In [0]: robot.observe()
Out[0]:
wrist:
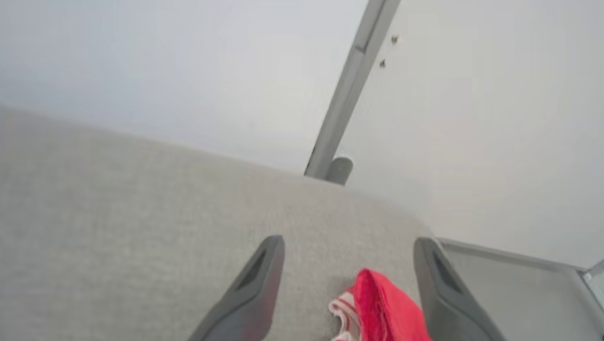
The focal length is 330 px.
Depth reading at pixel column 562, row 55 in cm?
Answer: 55.1 cm.
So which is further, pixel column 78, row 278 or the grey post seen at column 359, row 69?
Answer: The grey post seen at column 359, row 69.
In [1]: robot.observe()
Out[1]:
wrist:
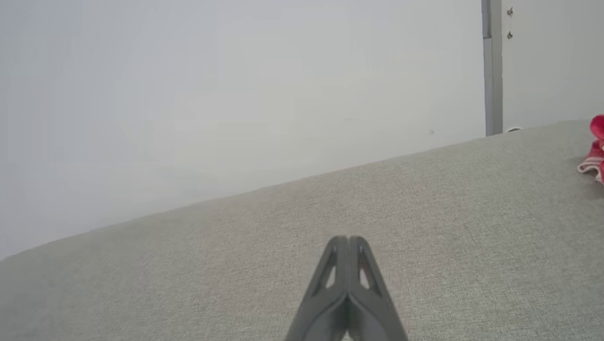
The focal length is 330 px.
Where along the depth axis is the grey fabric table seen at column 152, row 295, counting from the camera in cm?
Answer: 32.5 cm.
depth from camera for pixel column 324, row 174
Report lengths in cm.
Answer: 45.4 cm.
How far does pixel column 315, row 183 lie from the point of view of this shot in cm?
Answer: 43.5 cm.
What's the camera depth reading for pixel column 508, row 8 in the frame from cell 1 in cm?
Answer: 56.5 cm.
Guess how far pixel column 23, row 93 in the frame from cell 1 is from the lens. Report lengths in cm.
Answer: 66.7 cm.
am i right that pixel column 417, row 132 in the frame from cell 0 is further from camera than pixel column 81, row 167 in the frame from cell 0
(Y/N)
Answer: Y.
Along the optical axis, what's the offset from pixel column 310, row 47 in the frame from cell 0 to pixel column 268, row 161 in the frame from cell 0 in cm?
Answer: 11.3 cm.
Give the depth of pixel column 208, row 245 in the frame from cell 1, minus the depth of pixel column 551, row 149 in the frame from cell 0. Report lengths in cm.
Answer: -31.1 cm.
